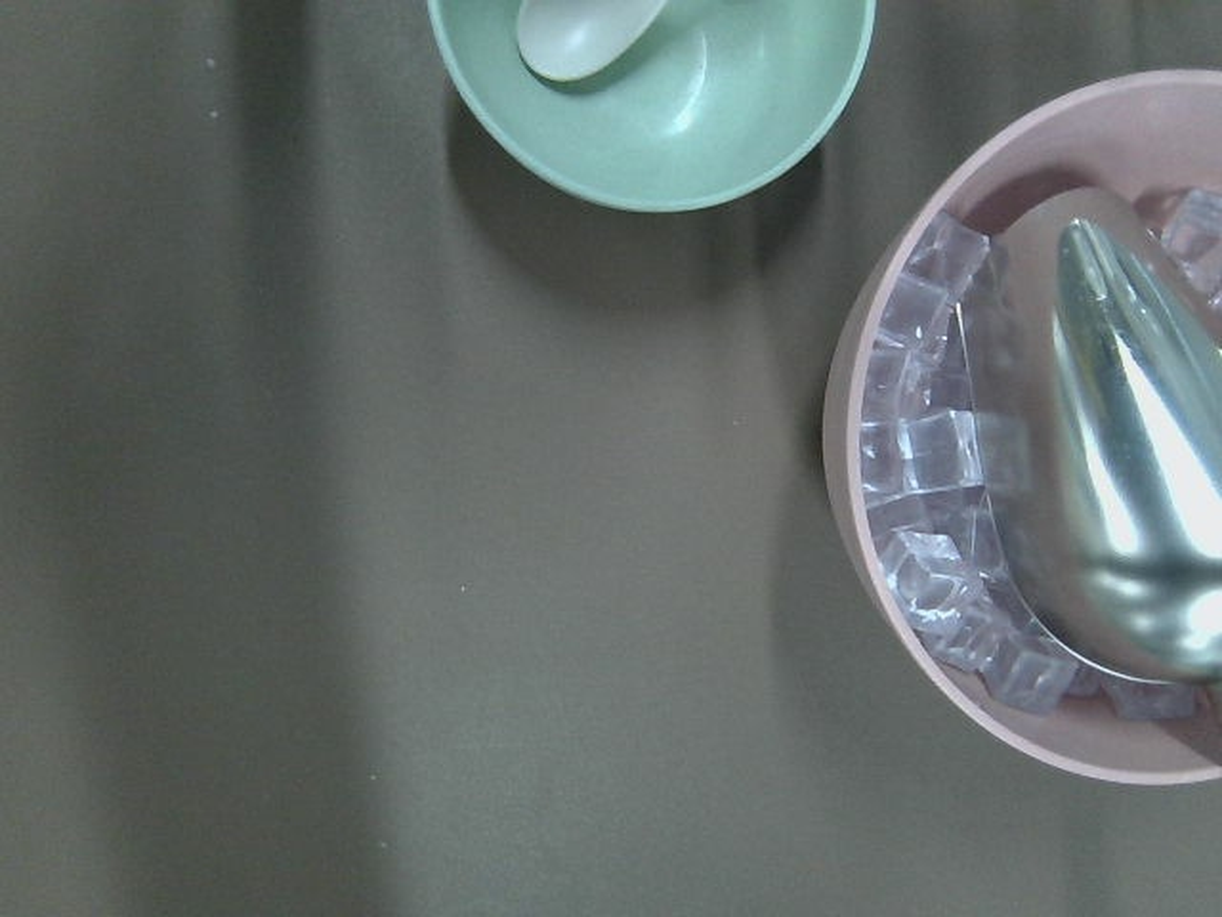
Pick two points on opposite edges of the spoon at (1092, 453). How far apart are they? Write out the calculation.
Real span ~ 14.1 cm
Endpoints: (1092, 190), (1092, 661)
Apparent span = 661 - 190 = 471 px
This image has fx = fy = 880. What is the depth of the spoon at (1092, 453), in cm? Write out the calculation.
Depth = focal length * real span / apparent span = 880 * 14.1 / 471 = 26.3 cm
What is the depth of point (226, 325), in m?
0.302
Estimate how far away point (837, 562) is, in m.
0.334
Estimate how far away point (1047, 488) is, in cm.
26.4
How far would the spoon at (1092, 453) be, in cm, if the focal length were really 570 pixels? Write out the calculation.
Depth = focal length * real span / apparent span = 570 * 14.1 / 471 = 17.1 cm
